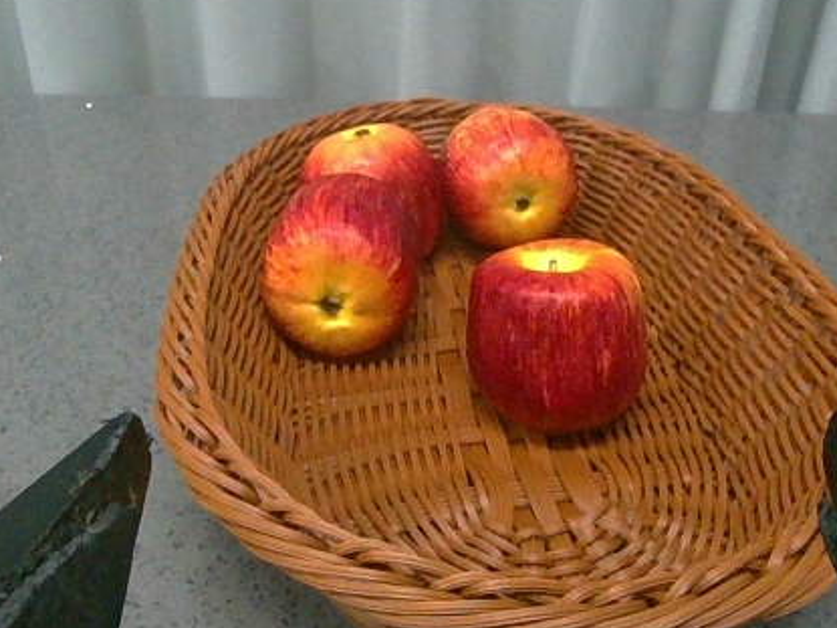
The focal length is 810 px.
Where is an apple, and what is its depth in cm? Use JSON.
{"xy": [555, 336], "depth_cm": 26.8}
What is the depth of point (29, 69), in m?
0.664
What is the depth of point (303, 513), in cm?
19.2
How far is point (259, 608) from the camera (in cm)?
24.8
